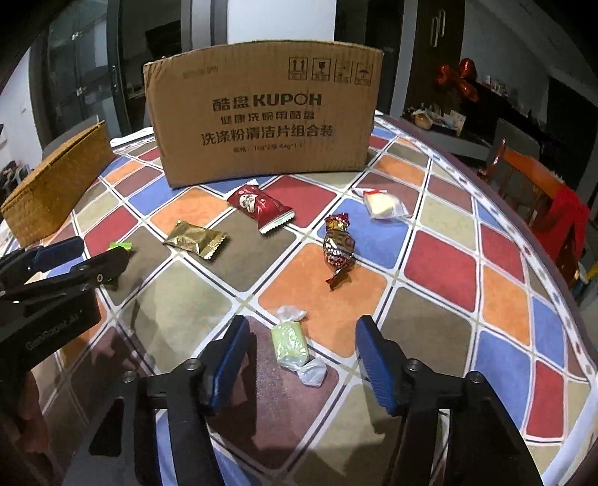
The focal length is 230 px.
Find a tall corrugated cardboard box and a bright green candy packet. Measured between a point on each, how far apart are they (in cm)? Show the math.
Tall corrugated cardboard box: pixel (268, 107), depth ≈ 18.2 cm
Bright green candy packet: pixel (291, 351), depth ≈ 11.4 cm
Difference across the image ≈ 19.3 cm
Depth difference = 18.2 - 11.4 = 6.8 cm
Total distance = sqrt(difference across the image^2 + depth difference^2) = sqrt(19.3^2 + 6.8^2) = 20.5 cm
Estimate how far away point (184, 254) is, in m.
0.167
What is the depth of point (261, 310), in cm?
14.0
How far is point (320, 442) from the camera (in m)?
0.088
